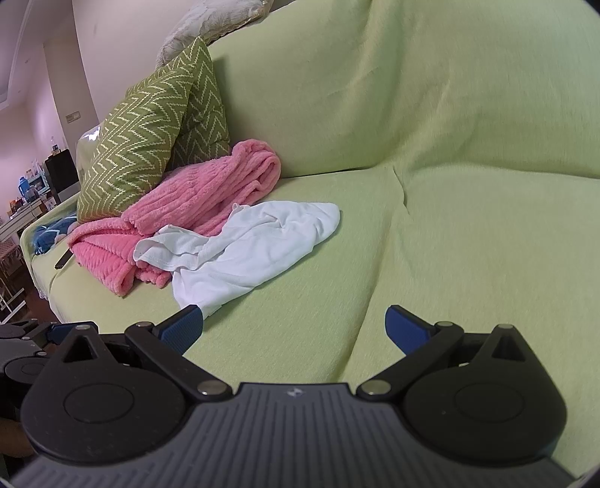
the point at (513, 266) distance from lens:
9.4 inches
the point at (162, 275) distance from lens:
13.6 inches
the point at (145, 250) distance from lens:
13.4 inches
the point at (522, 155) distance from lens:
14.6 inches
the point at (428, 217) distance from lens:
14.1 inches
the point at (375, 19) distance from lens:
13.6 inches
